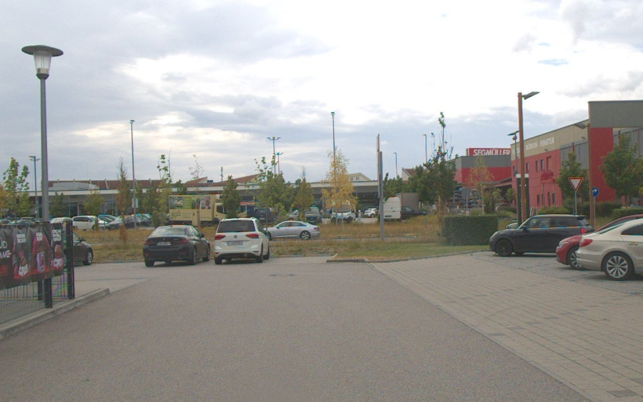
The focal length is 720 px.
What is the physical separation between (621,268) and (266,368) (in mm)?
11519

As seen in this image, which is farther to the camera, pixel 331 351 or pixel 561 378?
pixel 331 351

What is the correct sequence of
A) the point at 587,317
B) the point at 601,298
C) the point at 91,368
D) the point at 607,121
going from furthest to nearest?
the point at 607,121
the point at 601,298
the point at 587,317
the point at 91,368

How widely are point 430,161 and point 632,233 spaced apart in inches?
758

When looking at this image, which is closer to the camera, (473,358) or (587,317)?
(473,358)

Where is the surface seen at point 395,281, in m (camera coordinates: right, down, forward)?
(1.76, 1.82, 17.03)

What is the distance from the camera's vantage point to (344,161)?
64474mm

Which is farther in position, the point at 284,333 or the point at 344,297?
the point at 344,297

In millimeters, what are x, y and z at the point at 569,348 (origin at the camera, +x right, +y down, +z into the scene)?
(2865, 1625, 8155)

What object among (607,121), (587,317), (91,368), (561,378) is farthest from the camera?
(607,121)

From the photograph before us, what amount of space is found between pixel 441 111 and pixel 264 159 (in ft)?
29.0

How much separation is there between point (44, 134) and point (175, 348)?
5694 mm

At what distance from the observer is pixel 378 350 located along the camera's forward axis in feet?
26.6

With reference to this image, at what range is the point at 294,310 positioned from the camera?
11.6 m

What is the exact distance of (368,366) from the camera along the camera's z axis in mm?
7293

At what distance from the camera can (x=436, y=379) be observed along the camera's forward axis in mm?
6699

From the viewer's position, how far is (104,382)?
673 cm

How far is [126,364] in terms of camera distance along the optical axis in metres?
7.51

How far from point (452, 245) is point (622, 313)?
22.9 metres

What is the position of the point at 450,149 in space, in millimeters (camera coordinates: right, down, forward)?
(6343, -2406, 35095)

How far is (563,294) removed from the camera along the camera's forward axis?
1348 cm

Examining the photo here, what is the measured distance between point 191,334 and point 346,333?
1983mm

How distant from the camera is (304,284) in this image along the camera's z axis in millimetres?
16410
